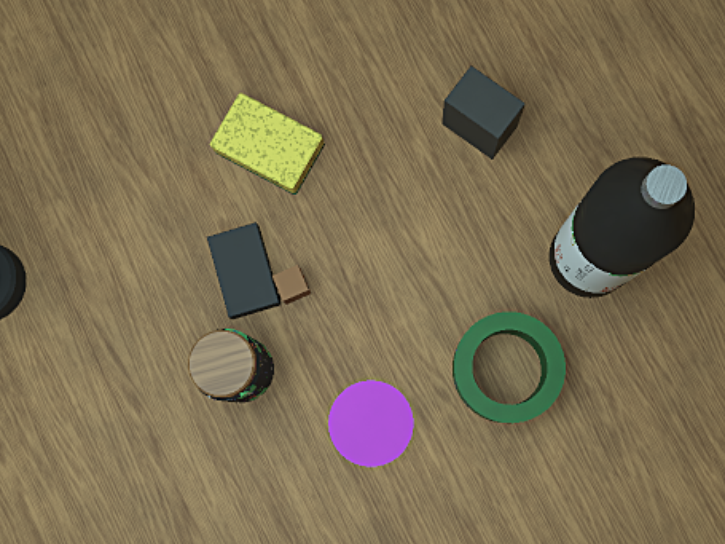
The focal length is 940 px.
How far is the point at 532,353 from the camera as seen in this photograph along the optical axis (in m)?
0.991

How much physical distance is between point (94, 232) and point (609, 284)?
554 mm

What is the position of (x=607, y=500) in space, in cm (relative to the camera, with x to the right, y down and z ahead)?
(25.4, 23.6, 96.2)

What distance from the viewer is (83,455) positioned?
1000 millimetres

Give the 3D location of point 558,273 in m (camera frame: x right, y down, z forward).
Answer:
(0.205, 0.002, 0.976)

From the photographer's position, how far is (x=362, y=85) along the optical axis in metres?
1.049

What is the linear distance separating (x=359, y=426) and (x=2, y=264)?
416 mm

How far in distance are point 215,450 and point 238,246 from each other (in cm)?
21.8

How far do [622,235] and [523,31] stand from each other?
382mm

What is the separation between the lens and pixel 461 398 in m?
0.975

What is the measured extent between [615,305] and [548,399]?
0.138 m

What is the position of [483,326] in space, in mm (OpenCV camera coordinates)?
(123, 55, 950)

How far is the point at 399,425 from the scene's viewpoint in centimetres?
98.2

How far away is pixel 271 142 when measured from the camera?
1.011 m

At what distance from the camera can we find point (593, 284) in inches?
36.05

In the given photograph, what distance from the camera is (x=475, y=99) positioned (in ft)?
3.141

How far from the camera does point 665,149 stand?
101.8cm
